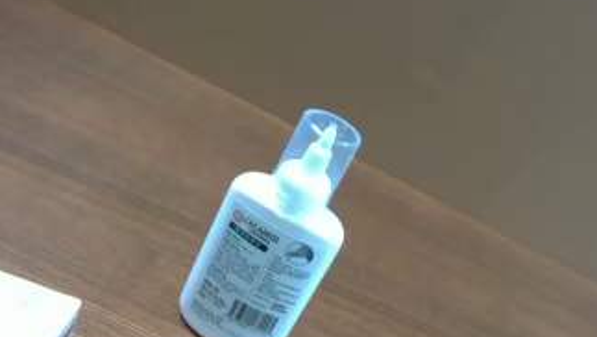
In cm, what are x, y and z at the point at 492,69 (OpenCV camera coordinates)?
(18.5, -9.3, 57.1)

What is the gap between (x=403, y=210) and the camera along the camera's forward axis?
580mm

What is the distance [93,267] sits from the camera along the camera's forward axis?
1.120 ft

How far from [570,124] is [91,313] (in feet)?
1.548

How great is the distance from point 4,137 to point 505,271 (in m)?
0.440

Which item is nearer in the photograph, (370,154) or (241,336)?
(241,336)

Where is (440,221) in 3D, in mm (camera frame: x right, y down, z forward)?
(142, 53, 591)

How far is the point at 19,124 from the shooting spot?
428mm

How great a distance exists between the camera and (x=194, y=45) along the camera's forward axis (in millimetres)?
618

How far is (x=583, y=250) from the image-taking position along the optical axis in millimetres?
625

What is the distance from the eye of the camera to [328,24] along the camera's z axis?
1.918 ft

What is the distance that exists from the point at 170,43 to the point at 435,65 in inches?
10.41

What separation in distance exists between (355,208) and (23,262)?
0.293 metres

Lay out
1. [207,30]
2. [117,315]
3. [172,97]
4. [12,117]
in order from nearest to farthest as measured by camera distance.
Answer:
[117,315], [12,117], [172,97], [207,30]

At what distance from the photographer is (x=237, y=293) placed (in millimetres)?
311

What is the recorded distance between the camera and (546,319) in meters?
0.520

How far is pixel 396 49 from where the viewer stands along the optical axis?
58.0 centimetres

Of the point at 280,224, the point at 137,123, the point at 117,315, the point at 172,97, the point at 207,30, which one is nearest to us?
the point at 280,224

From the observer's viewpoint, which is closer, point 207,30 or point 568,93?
point 568,93

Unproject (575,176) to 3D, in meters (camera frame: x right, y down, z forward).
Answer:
(0.281, 0.009, 0.595)

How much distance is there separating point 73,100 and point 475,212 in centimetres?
40.6

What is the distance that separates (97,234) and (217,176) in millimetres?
133
